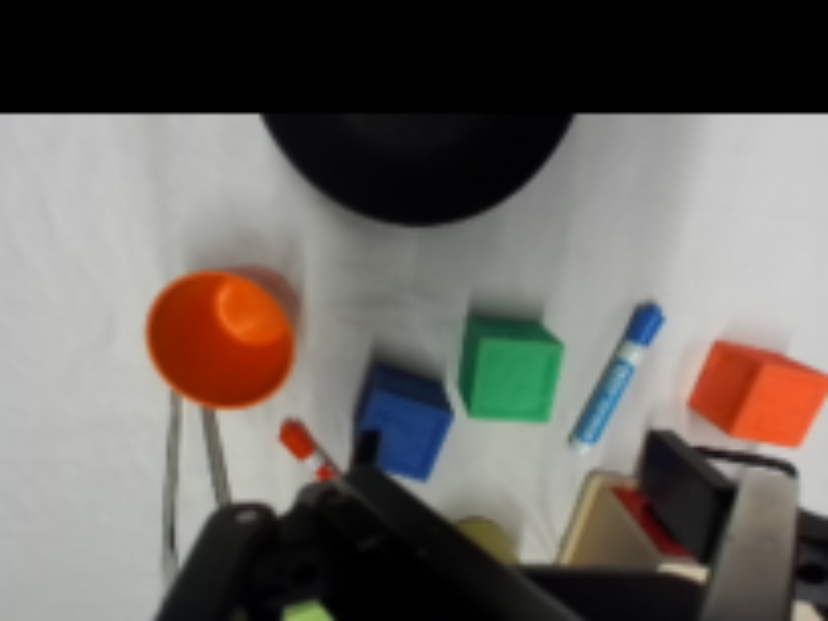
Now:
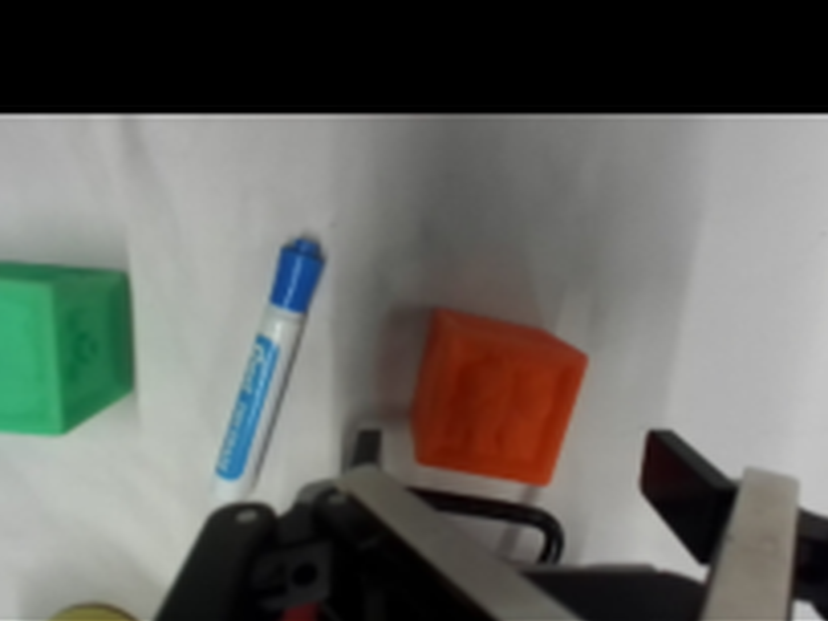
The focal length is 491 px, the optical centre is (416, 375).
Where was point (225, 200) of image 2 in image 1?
[605, 282]
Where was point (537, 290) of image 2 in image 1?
[776, 330]
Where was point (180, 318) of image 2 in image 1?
[565, 349]
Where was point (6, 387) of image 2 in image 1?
[525, 397]
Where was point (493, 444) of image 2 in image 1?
[772, 425]
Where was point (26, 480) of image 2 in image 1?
[454, 444]
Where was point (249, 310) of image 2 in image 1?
[605, 344]
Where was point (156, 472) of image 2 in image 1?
[530, 439]
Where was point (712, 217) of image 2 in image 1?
out of view
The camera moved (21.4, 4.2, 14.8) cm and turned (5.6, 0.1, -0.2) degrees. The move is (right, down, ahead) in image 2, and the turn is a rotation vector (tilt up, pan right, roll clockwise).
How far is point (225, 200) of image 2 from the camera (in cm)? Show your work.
In image 1: (605, 282)
Lens distortion: small
Corrected for the turn = (605, 282) rotated by (-5.6, -0.1, 0.2) degrees = (602, 332)
Parallax in x = 602 - 225 = 377 px
Pixels from centre = 602 - 416 = 186 px
Depth = (focal length · move right - pixels from centre · move ahead) / parallax = (491 · 21.4 - 186 · 14.8) / 377 = (10507.4 - 2752.8) / 377 = 7754.6 / 377 = 20.6 cm
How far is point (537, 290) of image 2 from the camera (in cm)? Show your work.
In image 1: (776, 330)
Lens distortion: small
Corrected for the turn = (776, 330) rotated by (-5.6, -0.1, 0.2) degrees = (773, 379)
Parallax in x = 773 - 537 = 236 px
Pixels from centre = 773 - 416 = 357 px
Depth = (focal length · move right - pixels from centre · move ahead) / parallax = (491 · 21.4 - 357 · 14.8) / 236 = (10507.4 - 5283.6) / 236 = 5223.8 / 236 = 22.1 cm
